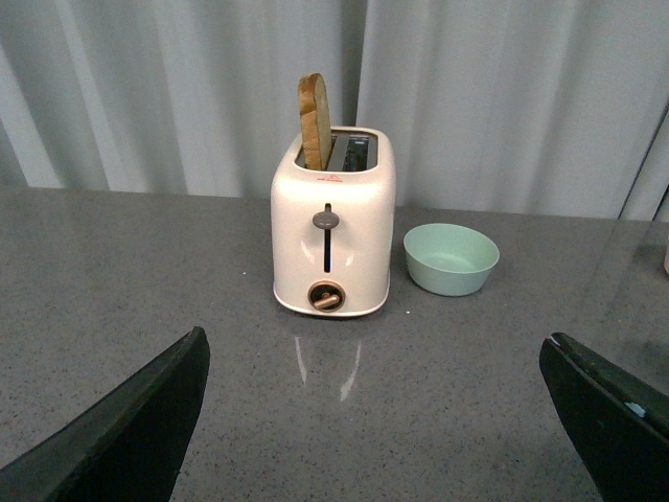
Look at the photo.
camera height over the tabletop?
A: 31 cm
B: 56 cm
A: 31 cm
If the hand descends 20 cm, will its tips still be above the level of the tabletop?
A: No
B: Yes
B: Yes
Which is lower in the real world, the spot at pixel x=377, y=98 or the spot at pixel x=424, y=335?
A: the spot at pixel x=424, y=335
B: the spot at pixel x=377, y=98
A: the spot at pixel x=424, y=335
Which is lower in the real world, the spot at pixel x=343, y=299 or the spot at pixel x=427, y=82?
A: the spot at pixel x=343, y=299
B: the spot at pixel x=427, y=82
A: the spot at pixel x=343, y=299
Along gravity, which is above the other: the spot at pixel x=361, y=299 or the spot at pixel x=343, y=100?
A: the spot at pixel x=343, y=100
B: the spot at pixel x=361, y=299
A: the spot at pixel x=343, y=100
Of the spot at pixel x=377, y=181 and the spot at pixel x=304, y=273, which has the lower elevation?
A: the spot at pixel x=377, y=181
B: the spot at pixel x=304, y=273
B: the spot at pixel x=304, y=273
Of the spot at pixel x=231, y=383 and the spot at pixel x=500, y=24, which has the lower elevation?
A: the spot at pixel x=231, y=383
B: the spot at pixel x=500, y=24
A: the spot at pixel x=231, y=383
